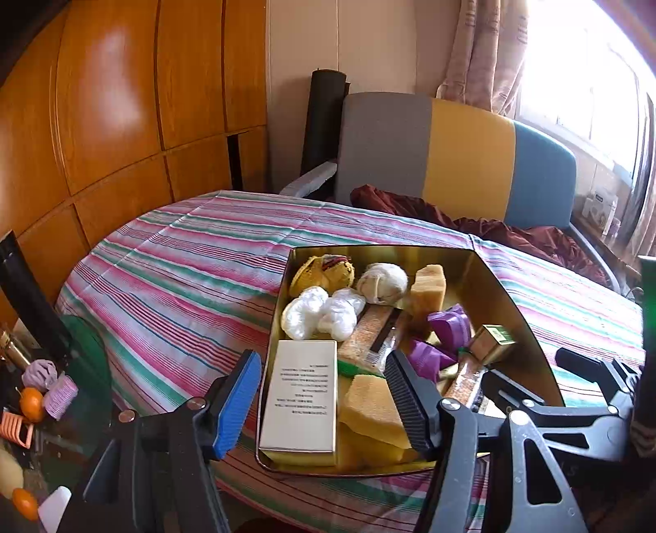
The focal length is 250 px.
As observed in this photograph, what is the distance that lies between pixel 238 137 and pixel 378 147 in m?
0.655

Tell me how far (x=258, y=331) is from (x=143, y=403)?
0.163 meters

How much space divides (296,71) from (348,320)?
141.0cm

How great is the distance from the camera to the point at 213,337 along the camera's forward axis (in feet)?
0.902

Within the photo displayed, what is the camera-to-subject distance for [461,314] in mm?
246

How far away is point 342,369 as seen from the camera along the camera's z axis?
9.23 inches

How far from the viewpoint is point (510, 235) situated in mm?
456

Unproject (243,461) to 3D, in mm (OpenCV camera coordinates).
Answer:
(-68, 150, 170)

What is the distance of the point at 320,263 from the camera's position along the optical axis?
31.1 centimetres

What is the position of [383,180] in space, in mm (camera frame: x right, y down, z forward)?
(255, -439, 957)

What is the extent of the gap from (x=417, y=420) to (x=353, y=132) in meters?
1.097

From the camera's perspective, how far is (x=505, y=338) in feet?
0.650

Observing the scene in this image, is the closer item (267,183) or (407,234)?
(407,234)

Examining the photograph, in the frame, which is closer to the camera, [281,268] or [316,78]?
[281,268]

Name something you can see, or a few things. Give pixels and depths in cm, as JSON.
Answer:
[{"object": "white carton", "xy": [301, 398], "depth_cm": 16.5}, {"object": "green tea box", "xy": [492, 342], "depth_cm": 19.6}, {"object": "striped tablecloth", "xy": [185, 267], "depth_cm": 39.0}, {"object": "gold tin box", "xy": [493, 301], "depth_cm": 27.6}]

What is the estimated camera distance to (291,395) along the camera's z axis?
6.56 inches

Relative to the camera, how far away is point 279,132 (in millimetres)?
1243

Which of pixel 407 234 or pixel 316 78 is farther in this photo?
pixel 316 78
